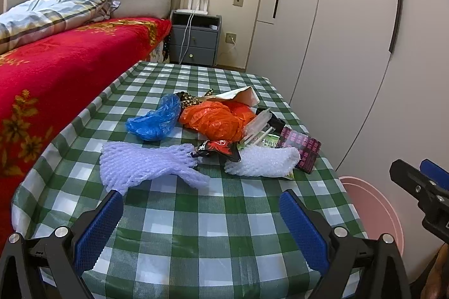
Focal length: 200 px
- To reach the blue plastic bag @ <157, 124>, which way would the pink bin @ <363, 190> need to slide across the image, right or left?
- Left.
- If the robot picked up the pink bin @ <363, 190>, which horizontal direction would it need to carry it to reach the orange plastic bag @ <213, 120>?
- Left.
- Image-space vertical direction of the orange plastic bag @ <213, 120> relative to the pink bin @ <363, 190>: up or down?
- Up.
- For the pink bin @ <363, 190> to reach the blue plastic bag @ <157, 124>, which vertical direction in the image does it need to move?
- Up.
